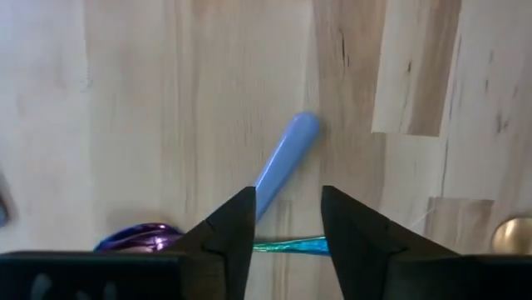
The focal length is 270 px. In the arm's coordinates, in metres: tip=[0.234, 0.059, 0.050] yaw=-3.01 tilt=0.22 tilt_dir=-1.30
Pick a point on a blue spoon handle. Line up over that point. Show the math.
Blue spoon handle: at (283, 157)
Where the gripper would land: (287, 169)
Offset right in the image ~ -0.002 m
Offset up in the image ~ 0.008 m
Image right, in the arm's axes = (cos(yaw), sin(yaw)) = (cos(-3.01), sin(-3.01)) = (-0.991, -0.131)
Image up, in the arm's axes = (-sin(yaw), cos(yaw)) = (0.131, -0.991)
Move = offset right * image right + offset up * image up = -0.002 * (-0.991, -0.131) + 0.008 * (0.131, -0.991) = (0.003, -0.008) m
Target = tip + move = (0.234, 0.059) + (0.003, -0.008) = (0.237, 0.051) m
Length of the move = sqrt(0.003**2 + (-0.008)**2) = 0.009 m
Lined up to begin with (within 0.02 m)? 0.009 < 0.02, so yes
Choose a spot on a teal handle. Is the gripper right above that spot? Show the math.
Teal handle: at (290, 244)
Where the gripper would land: (287, 169)
Offset right in the image ~ 0.002 m
Offset up in the image ~ -0.052 m
Image right, in the arm's axes = (cos(yaw), sin(yaw)) = (cos(-3.01), sin(-3.01)) = (-0.991, -0.131)
Image up, in the arm's axes = (-sin(yaw), cos(yaw)) = (0.131, -0.991)
Move = offset right * image right + offset up * image up = 0.002 * (-0.991, -0.131) + (-0.052) * (0.131, -0.991) = (-0.009, 0.051) m
Target = tip + move = (0.234, 0.059) + (-0.009, 0.051) = (0.225, 0.110) m
Length of the move = sqrt((-0.009)**2 + 0.051**2) = 0.052 m
Lined up (within 0.02 m)? 0.052 >= 0.02, so no
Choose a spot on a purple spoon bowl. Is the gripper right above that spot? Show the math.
Purple spoon bowl: at (136, 237)
Where the gripper would land: (287, 169)
Offset right in the image ~ -0.098 m
Offset up in the image ~ -0.045 m
Image right, in the arm's axes = (cos(yaw), sin(yaw)) = (cos(-3.01), sin(-3.01)) = (-0.991, -0.131)
Image up, in the arm's axes = (-sin(yaw), cos(yaw)) = (0.131, -0.991)
Move = offset right * image right + offset up * image up = -0.098 * (-0.991, -0.131) + (-0.045) * (0.131, -0.991) = (0.091, 0.057) m
Target = tip + move = (0.234, 0.059) + (0.091, 0.057) = (0.325, 0.116) m
Length of the move = sqrt(0.091**2 + 0.057**2) = 0.107 m
Lined up (within 0.02 m)? 0.107 >= 0.02, so no
